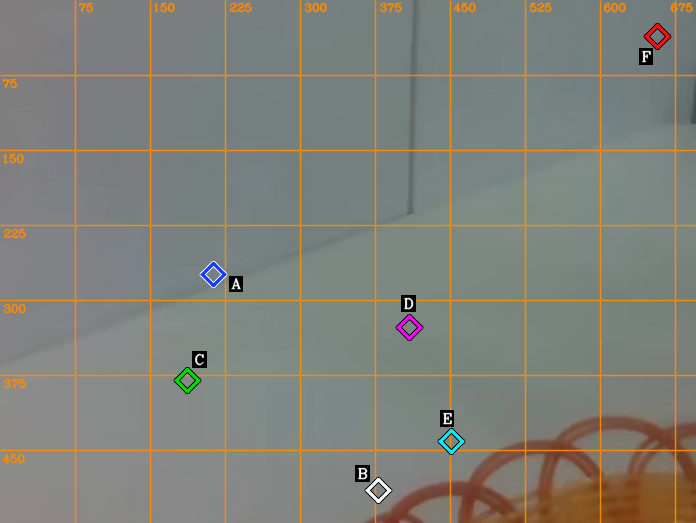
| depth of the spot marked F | 83.0 cm |
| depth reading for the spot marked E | 43.9 cm |
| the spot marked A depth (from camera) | 57.0 cm |
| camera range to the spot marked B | 40.9 cm |
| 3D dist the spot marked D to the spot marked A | 10.0 cm |
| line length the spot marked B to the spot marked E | 4.2 cm |
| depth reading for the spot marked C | 48.9 cm |
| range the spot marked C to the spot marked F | 48.7 cm |
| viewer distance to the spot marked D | 53.8 cm |
